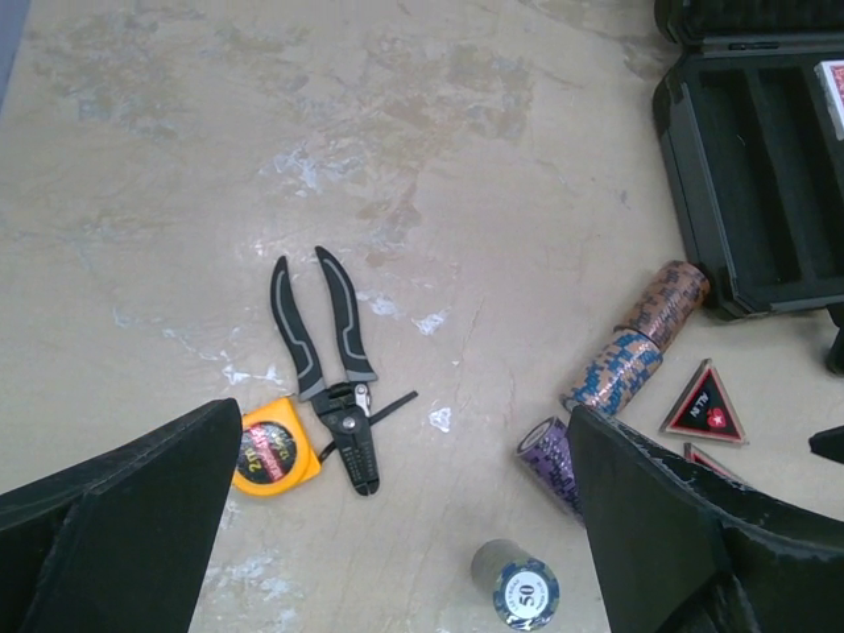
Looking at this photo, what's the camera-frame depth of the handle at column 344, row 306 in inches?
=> The camera is 15.9 inches from the handle at column 344, row 306.
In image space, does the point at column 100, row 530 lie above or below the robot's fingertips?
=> The point at column 100, row 530 appears below the robot's fingertips in the image.
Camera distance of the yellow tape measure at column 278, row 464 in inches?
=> 14.5 inches or so.
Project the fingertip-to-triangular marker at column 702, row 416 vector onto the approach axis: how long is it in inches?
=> Something like 6.0 inches.
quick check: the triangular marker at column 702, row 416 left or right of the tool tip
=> right
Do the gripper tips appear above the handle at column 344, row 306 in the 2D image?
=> No.
